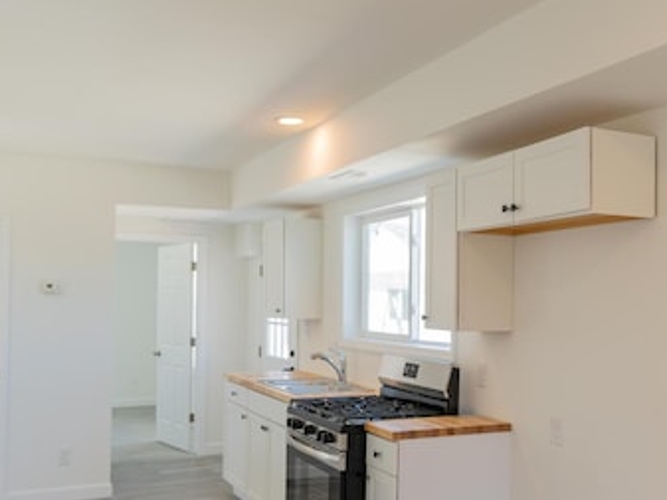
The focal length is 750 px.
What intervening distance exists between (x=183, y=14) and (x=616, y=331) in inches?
81.9

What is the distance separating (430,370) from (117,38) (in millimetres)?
2221

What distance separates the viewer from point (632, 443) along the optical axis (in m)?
2.77

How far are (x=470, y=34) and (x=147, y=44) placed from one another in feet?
4.44

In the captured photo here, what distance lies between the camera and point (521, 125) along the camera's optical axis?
3.08 m

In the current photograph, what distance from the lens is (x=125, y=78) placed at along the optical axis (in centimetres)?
378

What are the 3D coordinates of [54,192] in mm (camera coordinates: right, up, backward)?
(-2041, 414, -5788)

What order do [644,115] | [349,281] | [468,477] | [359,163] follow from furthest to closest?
[349,281]
[359,163]
[468,477]
[644,115]

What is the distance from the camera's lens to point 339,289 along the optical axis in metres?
5.42

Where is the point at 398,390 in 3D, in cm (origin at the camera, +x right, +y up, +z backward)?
(38, -82, -427)

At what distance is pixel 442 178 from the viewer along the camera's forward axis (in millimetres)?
3600

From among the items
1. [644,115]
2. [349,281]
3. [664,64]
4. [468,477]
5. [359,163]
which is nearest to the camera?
[664,64]

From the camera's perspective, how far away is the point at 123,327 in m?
10.1

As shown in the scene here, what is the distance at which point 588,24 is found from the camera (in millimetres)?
2403

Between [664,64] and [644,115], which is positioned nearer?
[664,64]

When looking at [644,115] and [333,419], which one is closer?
[644,115]

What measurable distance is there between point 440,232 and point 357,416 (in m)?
1.01

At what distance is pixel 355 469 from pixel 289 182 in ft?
7.13

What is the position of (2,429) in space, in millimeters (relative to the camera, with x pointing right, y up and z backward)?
(-2321, -1283, -5490)

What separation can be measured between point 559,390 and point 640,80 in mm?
1406

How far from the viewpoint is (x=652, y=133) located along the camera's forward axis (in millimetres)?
2764

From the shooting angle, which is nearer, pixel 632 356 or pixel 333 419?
pixel 632 356

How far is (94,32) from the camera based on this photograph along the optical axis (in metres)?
3.17
